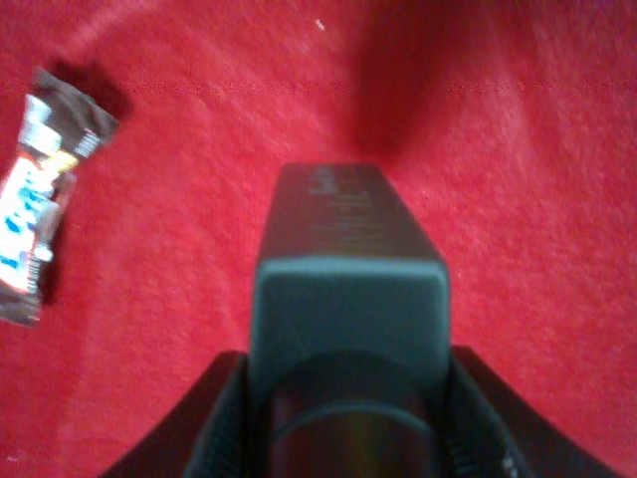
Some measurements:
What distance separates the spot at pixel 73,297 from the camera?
0.302 m

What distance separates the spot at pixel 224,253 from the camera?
0.296 m

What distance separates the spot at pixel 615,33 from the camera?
0.266 m

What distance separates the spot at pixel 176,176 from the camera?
0.285 m

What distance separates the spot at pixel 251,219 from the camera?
0.292 m

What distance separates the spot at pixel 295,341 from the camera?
0.107 m

